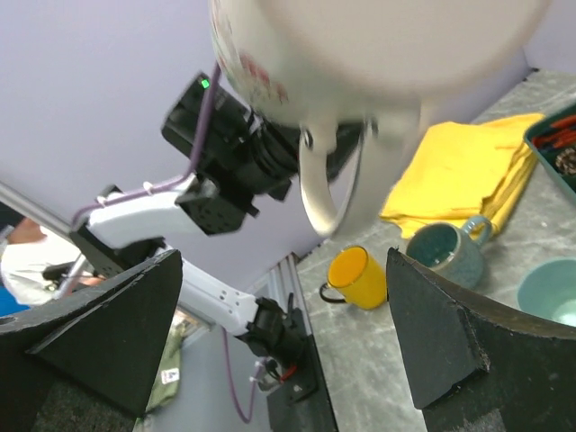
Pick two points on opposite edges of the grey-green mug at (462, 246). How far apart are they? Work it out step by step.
Actual size ≈ 9.5 cm
Opposite edges: (424, 227), (483, 257)
Size in pixels = √((483 − 424)² + (257 − 227)²) = 66 px
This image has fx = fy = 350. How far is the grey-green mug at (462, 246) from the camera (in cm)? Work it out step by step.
Distance from the camera = focal length × actual size / size in pixels = 350 × 9.5 / 66 = 50.4 cm
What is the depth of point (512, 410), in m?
0.066
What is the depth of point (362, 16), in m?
0.088
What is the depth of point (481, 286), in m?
0.528
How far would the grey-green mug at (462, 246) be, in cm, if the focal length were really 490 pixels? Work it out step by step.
Distance from the camera = focal length × actual size / size in pixels = 490 × 9.5 / 66 = 70.5 cm
